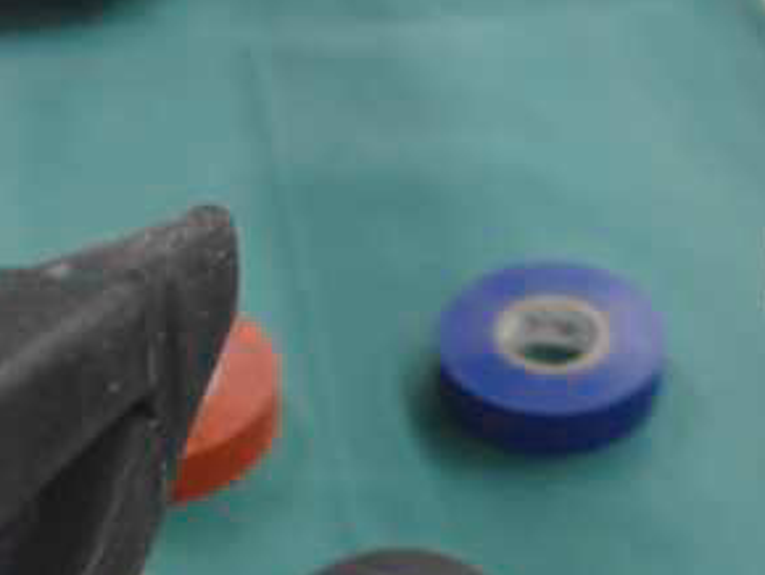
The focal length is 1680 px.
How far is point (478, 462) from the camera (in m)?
0.53
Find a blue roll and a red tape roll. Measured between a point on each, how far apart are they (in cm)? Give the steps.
Blue roll: pixel (552, 349), depth ~ 56.9 cm
Red tape roll: pixel (236, 428), depth ~ 51.0 cm
Difference in the image plane ~ 9.9 cm
Depth difference = 56.9 - 51.0 = 5.9 cm
Straight-line distance = sqrt(difference in the image plane**2 + depth difference**2) = sqrt(9.9**2 + 5.9**2) = 11.5 cm
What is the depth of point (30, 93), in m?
0.69
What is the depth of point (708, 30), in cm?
74.7
